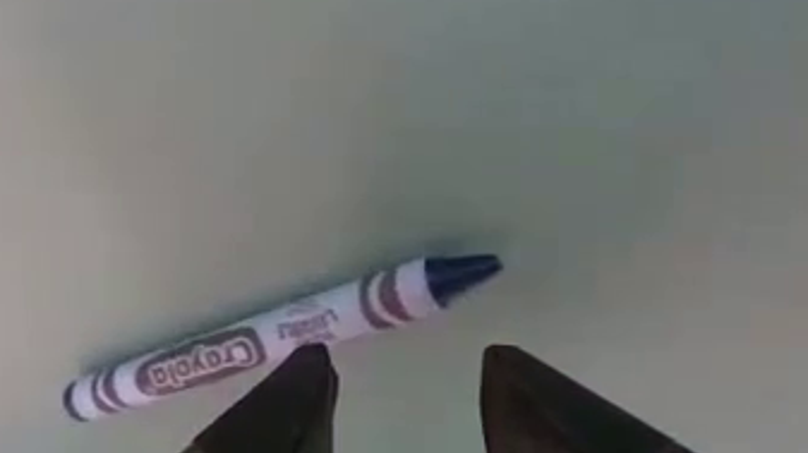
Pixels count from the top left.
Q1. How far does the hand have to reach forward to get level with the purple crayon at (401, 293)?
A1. around 20 mm

